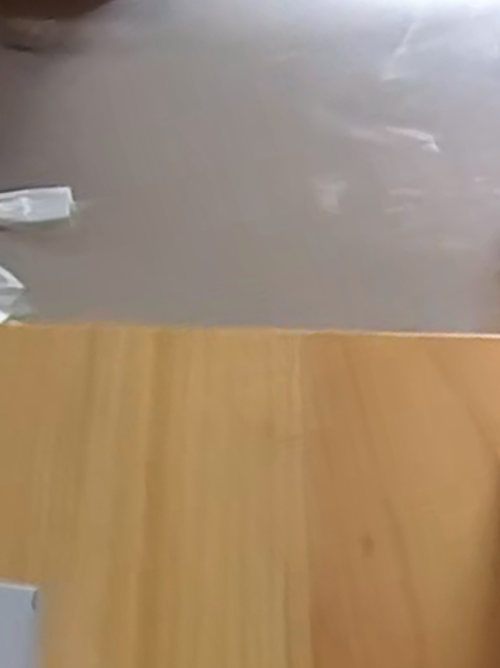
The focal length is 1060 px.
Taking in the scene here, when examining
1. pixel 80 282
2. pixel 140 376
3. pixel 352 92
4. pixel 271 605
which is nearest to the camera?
pixel 271 605

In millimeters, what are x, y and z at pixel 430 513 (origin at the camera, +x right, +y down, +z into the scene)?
(99, 99, 572)

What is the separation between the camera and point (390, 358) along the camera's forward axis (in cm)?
62.4

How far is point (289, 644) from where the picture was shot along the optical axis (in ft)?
1.785

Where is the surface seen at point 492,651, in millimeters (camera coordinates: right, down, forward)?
(127, 167, 540)

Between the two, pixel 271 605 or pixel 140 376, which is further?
pixel 140 376

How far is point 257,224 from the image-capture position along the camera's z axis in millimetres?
770

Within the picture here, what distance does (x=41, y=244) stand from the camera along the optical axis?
75.6 centimetres

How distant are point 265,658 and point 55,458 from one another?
16.3 centimetres

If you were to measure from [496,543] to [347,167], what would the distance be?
1.098 ft

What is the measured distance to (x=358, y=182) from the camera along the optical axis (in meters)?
0.787

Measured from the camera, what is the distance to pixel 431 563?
56.1 centimetres

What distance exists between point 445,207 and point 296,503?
0.294 meters

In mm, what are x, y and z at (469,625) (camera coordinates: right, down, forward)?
(117, 154, 548)

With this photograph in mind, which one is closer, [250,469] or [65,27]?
[250,469]

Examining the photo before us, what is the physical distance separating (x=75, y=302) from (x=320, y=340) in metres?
0.193

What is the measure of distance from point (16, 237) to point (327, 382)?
270 mm

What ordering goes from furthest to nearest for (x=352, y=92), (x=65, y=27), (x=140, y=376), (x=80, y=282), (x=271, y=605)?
(x=65, y=27)
(x=352, y=92)
(x=80, y=282)
(x=140, y=376)
(x=271, y=605)

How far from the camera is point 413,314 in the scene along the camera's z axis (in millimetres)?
741

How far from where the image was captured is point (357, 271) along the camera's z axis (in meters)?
0.754

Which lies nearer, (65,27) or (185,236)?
(185,236)

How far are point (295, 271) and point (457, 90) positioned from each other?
21.4cm

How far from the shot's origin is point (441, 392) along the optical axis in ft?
1.997
